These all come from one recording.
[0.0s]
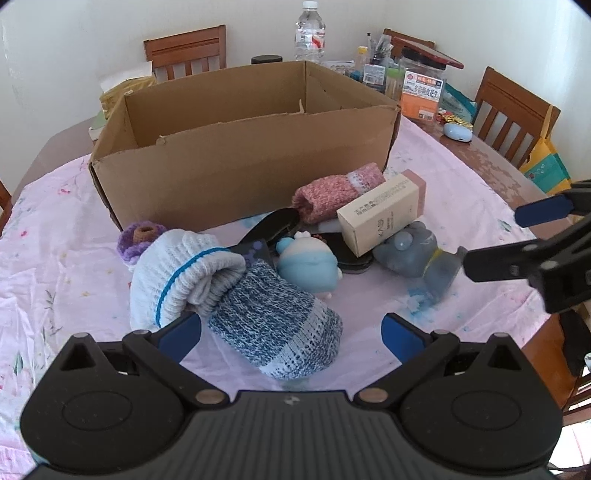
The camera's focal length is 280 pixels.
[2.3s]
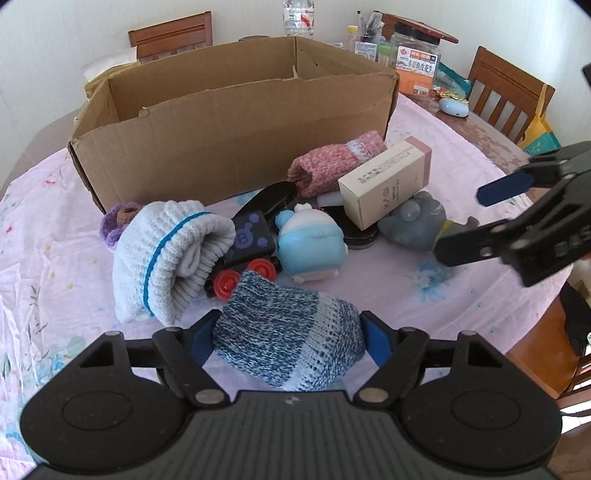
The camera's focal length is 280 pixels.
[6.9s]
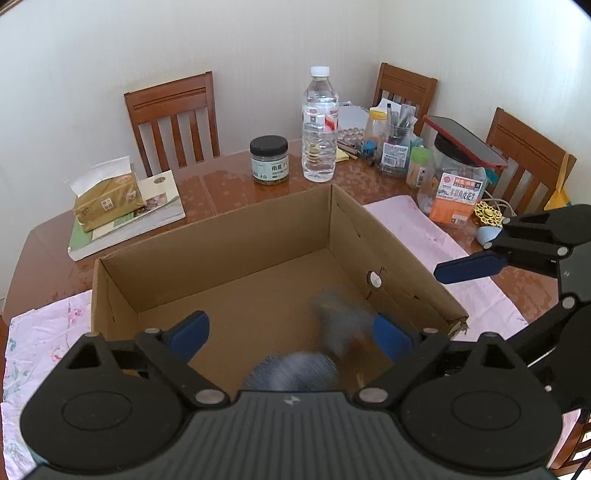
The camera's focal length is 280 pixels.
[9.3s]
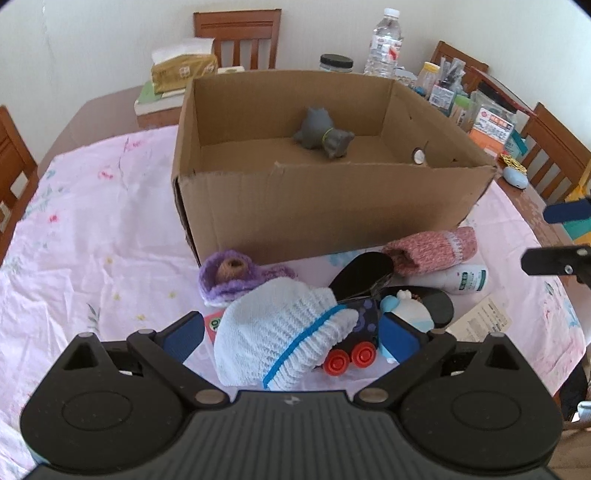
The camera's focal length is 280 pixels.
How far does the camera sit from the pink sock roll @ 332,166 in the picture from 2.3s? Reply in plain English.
Maybe 7.8 inches.
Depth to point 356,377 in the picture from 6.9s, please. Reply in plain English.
Approximately 10.1 inches.
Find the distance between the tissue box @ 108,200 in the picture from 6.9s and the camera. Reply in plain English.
Close to 15.5 inches.
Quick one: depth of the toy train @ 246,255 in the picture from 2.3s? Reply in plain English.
It's 6.7 inches away.
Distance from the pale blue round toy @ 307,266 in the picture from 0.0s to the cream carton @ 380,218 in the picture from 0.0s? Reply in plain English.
~2.7 inches
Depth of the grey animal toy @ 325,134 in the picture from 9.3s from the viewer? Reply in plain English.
It's 13.3 inches away.
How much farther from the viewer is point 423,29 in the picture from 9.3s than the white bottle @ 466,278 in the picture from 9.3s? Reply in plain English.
It's 33.5 inches deeper.
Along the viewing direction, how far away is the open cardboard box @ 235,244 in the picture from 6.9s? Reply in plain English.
12.3 inches, roughly.
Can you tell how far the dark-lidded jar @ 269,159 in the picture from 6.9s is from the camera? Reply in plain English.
Depth: 19.0 inches.
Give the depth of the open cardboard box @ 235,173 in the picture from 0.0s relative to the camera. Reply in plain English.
I'd say 9.0 inches.
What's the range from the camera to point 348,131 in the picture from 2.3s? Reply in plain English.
9.7 inches.
